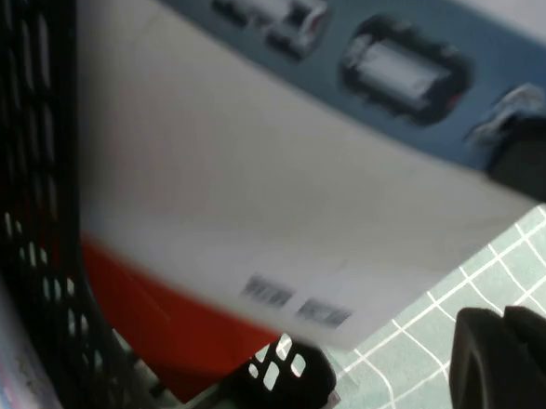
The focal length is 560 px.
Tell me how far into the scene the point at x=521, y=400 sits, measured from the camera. 3.1 inches.
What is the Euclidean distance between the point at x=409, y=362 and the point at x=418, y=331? 1.1 inches.
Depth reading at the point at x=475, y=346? 3.9 inches.
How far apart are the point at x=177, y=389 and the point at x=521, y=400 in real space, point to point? 10.0 inches.
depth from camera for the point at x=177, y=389 12.1 inches.
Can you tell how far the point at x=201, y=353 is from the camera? 11.9 inches.
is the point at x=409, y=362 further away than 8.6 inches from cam Yes.
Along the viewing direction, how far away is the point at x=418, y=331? 17.2 inches.
